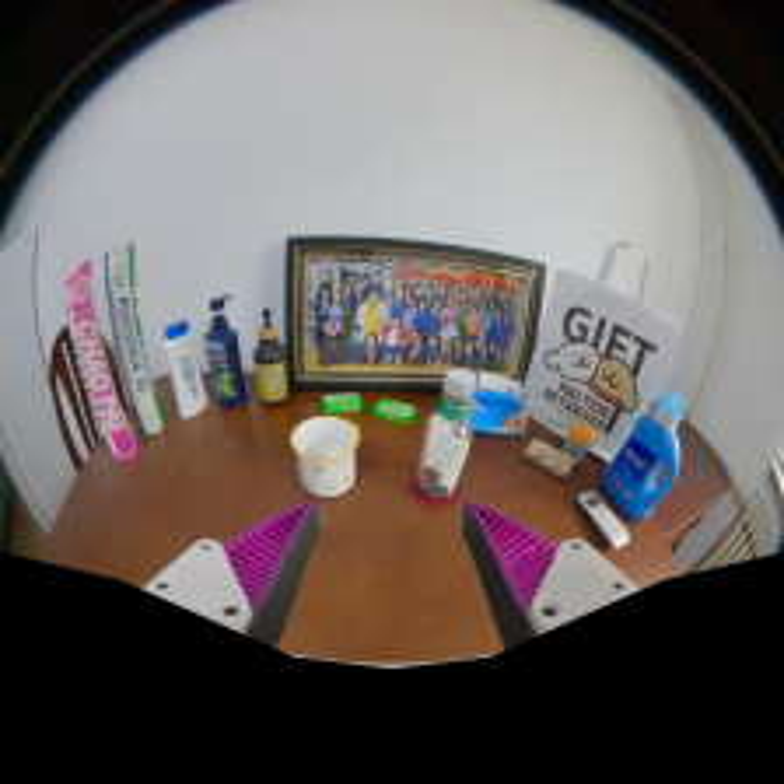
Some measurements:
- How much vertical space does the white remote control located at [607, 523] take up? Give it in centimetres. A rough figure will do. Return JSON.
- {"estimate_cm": 2}
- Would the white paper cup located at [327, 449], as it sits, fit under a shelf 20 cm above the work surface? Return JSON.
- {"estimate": true}
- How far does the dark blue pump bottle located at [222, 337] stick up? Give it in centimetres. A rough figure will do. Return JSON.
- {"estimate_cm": 17}
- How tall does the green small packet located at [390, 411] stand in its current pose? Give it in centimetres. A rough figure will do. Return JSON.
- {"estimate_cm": 2}
